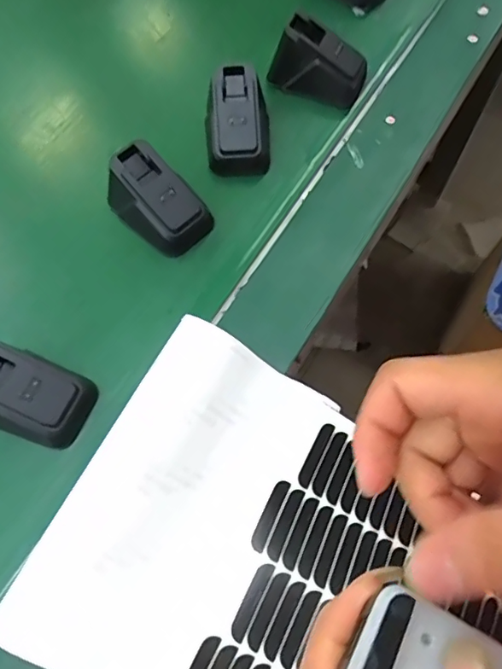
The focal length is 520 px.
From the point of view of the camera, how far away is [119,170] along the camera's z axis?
316 mm

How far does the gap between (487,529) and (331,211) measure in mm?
241

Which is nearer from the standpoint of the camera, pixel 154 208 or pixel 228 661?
pixel 228 661

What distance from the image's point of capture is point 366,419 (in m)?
0.187

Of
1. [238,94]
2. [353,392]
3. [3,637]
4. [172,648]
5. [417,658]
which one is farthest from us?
[353,392]

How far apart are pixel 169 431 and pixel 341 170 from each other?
8.70 inches

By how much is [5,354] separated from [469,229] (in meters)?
1.107

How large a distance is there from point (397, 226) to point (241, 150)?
2.981 ft

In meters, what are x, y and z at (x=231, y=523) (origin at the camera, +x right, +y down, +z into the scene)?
(-0.010, 0.095, 0.259)

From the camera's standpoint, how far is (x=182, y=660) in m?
0.238

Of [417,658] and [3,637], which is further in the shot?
[3,637]

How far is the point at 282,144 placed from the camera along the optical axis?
1.248ft

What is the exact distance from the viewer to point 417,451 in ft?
0.640

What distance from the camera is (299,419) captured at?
0.283 metres

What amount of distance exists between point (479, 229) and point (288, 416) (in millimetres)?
1031

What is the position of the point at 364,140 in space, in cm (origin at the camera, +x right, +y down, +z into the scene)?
(8.0, -13.7, 36.5)

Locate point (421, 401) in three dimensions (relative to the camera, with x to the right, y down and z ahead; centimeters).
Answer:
(5.9, 2.3, 17.9)

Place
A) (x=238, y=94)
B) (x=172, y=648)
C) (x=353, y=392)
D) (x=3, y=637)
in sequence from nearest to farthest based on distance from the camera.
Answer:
(x=3, y=637) → (x=172, y=648) → (x=238, y=94) → (x=353, y=392)

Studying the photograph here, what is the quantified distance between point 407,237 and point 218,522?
104.1 centimetres

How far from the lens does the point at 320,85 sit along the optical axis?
1.241 feet

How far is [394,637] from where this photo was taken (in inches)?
6.28

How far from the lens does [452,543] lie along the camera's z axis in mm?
163

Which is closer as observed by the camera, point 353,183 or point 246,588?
point 246,588
